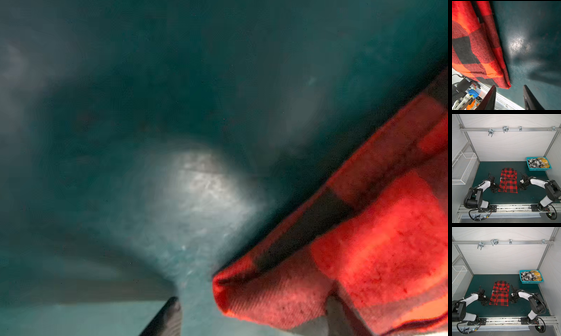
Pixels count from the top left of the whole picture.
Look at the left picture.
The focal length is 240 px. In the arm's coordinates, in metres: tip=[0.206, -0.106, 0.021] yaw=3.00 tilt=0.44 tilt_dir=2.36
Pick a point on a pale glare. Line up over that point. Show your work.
Pale glare: pixel (201, 183)
Spot straight below the gripper: (252, 318)
Offset right in the image: about -0.009 m
Offset up in the image: about 0.056 m
Image right, in the arm's axes = (cos(yaw), sin(yaw)) = (cos(3.00), sin(3.00)) = (-0.990, 0.141)
Image up, in the arm's axes = (-sin(yaw), cos(yaw)) = (-0.141, -0.990)
Move = offset right * image right + offset up * image up = -0.009 * (-0.990, 0.141) + 0.056 * (-0.141, -0.990) = (0.001, -0.057) m
New position = tip + move = (0.206, -0.106) + (0.001, -0.057) = (0.207, -0.163) m
Length of the move = sqrt(0.001^2 + (-0.057)^2) = 0.057 m
Lined up before the move (within 0.02 m)? 0.057 >= 0.02, so no
